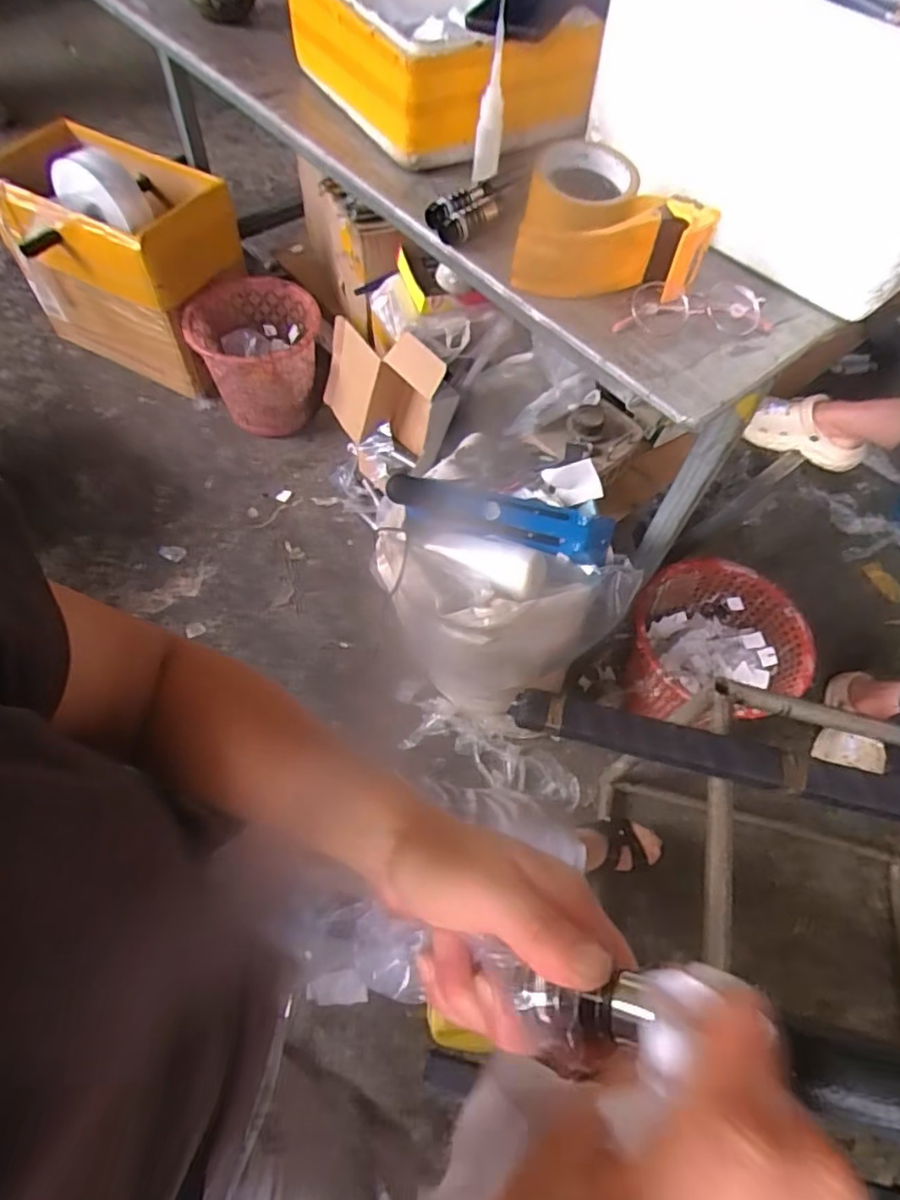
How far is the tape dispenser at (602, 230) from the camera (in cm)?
54.1
